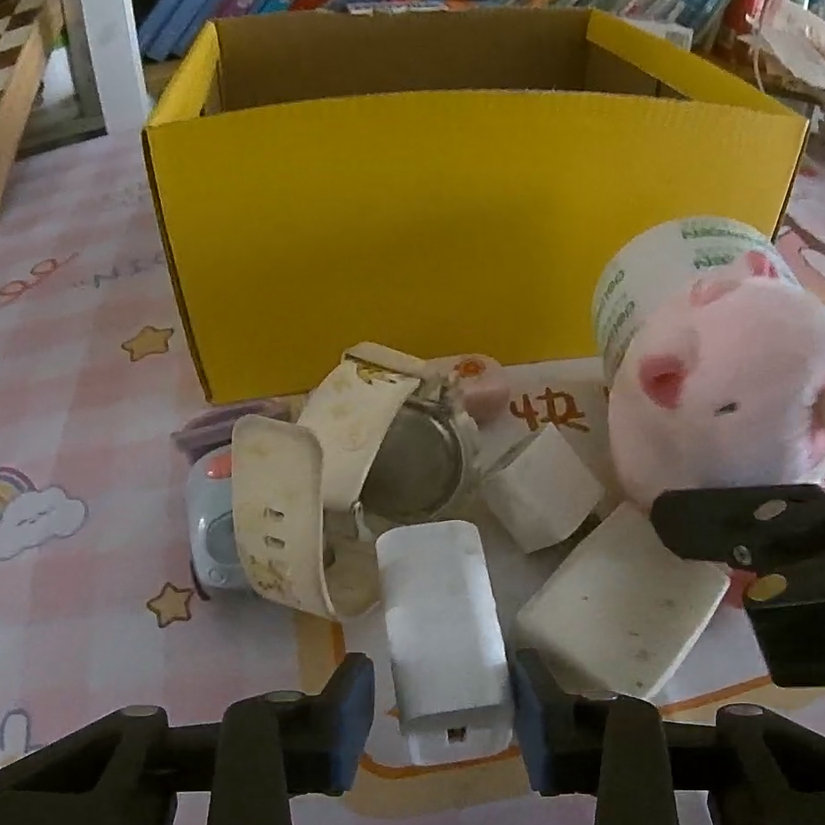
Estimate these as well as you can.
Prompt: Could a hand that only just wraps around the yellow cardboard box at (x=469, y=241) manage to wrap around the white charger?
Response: yes

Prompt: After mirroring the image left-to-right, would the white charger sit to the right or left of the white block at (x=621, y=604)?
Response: right

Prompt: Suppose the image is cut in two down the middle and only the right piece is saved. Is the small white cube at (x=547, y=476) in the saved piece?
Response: yes

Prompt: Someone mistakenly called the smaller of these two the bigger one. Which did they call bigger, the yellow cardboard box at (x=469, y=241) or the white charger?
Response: the white charger

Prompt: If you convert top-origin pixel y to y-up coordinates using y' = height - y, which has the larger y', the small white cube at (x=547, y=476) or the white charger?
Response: the small white cube

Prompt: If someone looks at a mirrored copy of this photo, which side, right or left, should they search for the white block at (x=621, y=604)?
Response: left

